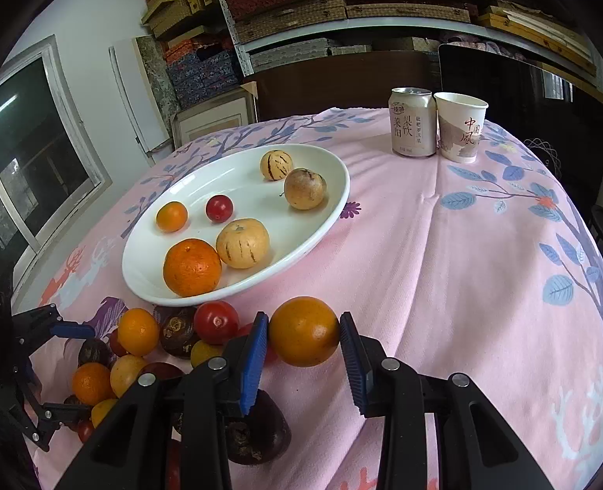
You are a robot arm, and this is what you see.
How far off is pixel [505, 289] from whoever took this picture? ~0.118 m
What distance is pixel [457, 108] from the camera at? ~0.200 m
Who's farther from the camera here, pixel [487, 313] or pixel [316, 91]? pixel [316, 91]
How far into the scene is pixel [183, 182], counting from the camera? ~0.309 m
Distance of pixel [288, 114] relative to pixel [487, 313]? ~1.179 m
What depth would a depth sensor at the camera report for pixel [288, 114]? ~1.059 m
